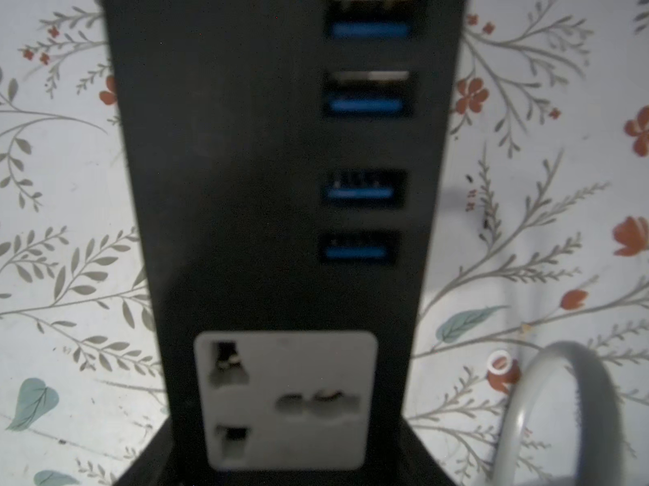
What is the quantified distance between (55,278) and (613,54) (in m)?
0.24

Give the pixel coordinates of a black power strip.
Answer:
[283,190]

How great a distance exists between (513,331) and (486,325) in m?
0.01

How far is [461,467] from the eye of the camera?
13.5cm

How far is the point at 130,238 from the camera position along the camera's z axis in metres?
0.11

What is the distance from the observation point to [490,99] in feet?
0.37

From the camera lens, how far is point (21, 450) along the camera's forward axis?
11.4 centimetres

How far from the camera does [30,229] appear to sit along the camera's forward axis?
0.10 m

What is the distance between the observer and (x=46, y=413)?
0.370 feet

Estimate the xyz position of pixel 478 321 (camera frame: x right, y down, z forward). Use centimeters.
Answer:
(6.4, 3.1, 12.6)

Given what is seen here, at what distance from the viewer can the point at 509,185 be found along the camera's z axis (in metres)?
0.12

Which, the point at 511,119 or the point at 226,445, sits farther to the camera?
the point at 511,119

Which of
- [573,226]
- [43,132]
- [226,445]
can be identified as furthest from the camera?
[573,226]

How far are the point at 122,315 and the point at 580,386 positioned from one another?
0.20 metres

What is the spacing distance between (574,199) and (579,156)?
16 millimetres

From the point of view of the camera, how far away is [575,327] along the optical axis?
0.13 metres

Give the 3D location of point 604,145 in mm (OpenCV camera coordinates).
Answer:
(107, -35, 120)

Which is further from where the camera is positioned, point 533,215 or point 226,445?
point 533,215
